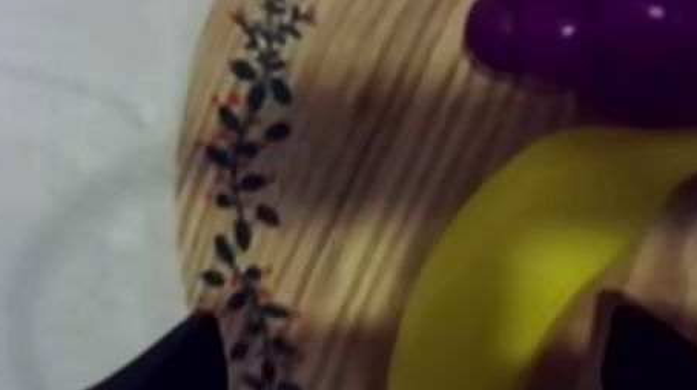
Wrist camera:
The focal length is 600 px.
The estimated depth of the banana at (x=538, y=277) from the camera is 5.1 inches.
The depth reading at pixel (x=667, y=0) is 3.8 inches.
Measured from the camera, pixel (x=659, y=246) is 5.6 inches away.
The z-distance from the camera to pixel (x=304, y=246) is 6.5 inches.
